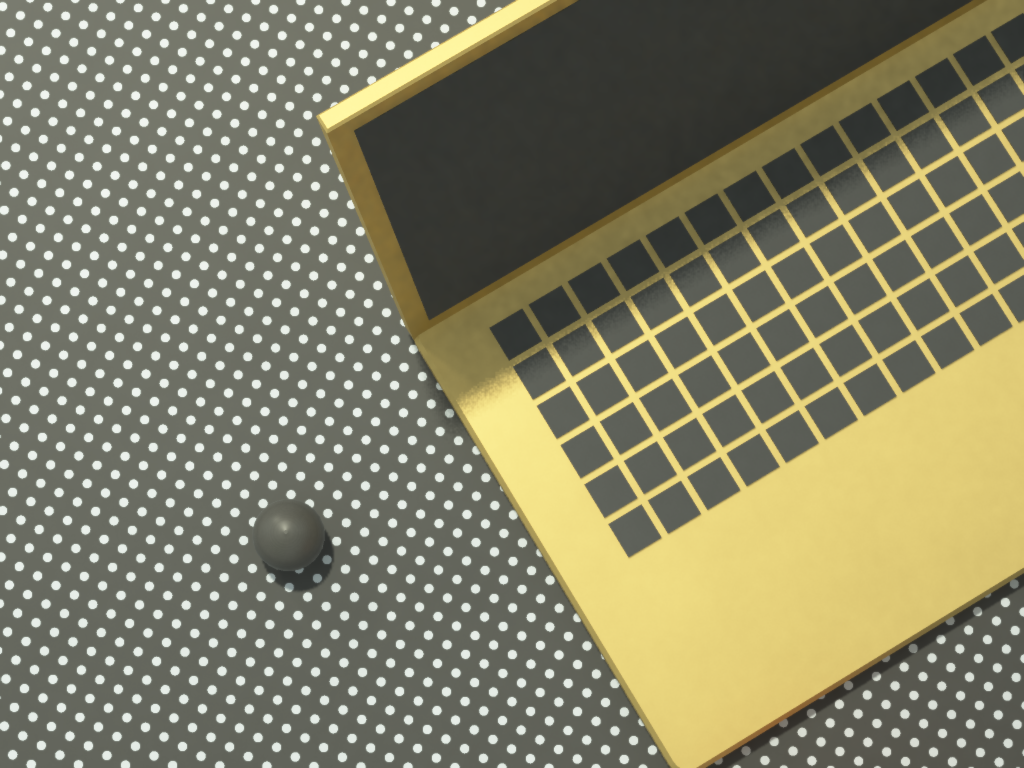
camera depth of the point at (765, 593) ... 1034 millimeters
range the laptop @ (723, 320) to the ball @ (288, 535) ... 200 millimeters
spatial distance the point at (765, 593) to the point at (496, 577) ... 111 millimeters
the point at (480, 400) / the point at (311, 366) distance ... 73 millimeters
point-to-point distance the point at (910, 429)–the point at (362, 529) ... 230 millimeters
